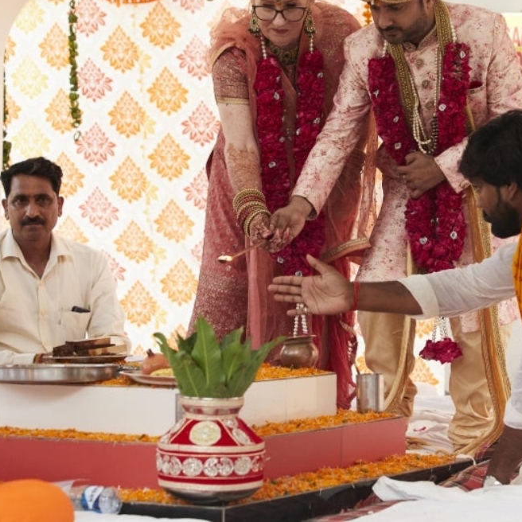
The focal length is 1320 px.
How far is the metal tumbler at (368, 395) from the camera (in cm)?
423.4
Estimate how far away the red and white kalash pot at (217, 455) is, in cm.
316.2
